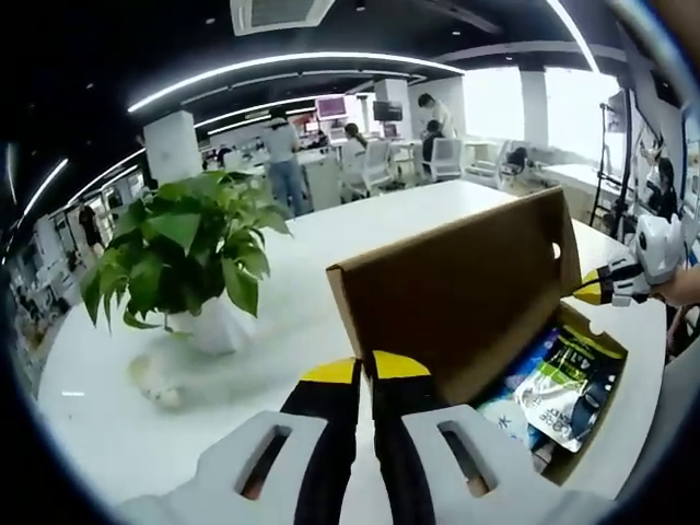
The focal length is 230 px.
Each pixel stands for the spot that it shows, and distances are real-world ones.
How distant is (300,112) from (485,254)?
21.709ft

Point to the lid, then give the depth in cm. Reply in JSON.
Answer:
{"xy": [459, 290], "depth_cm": 14.5}

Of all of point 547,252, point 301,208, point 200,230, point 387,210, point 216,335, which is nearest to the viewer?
point 547,252

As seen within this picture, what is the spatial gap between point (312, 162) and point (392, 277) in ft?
10.244

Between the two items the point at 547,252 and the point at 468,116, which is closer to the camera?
the point at 547,252

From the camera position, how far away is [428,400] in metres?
0.066

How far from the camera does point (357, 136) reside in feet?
8.801

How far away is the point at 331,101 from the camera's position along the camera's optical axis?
9.395ft

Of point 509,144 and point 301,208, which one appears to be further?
point 301,208

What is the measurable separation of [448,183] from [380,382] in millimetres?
1213

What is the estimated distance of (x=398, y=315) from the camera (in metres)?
0.121

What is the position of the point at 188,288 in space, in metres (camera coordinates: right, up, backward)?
(-0.224, -0.044, -0.241)

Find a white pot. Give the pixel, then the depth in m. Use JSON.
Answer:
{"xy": [216, 327], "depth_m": 0.308}

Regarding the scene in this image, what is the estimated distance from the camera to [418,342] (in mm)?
132

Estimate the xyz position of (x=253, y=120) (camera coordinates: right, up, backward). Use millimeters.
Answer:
(-2871, 3583, -5015)

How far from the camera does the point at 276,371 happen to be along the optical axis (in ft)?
1.023

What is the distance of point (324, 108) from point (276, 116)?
100.2 cm

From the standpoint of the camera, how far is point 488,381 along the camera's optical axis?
0.186m

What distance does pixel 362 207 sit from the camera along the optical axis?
898 mm

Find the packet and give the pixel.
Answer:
(563, 377)
